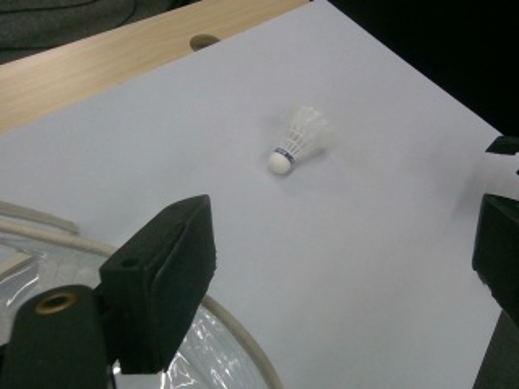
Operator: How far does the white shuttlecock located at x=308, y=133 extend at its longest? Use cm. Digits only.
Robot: 7.8
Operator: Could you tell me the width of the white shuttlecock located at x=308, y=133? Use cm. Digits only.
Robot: 4.0
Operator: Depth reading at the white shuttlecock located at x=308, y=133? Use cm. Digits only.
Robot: 39.5
